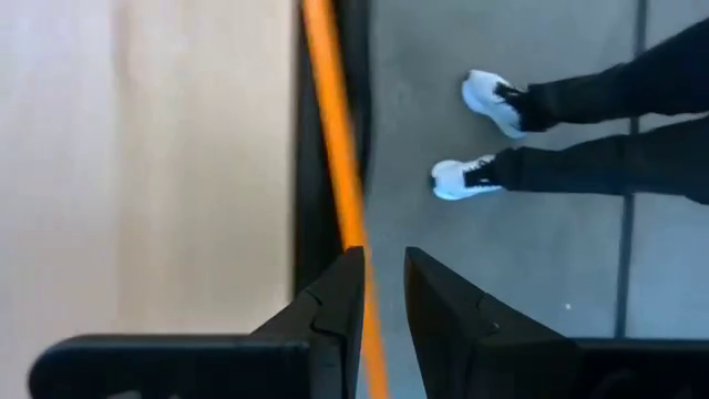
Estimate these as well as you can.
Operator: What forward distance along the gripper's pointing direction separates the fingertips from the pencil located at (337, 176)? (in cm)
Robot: 2.5
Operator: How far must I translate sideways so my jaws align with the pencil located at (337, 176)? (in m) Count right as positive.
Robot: -0.017
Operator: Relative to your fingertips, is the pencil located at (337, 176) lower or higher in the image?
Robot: higher
